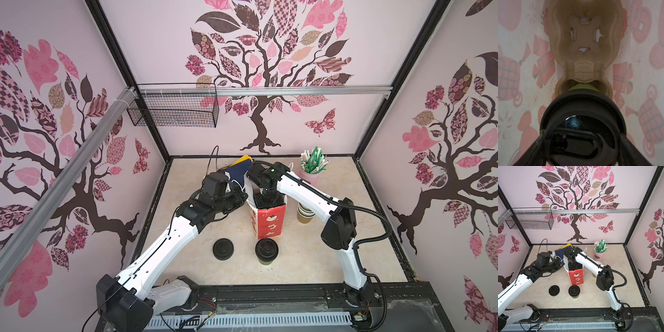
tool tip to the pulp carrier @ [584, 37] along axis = 9.4 cm
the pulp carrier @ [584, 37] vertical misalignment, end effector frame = up 7.8 cm
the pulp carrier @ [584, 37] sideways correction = right 0.7 cm
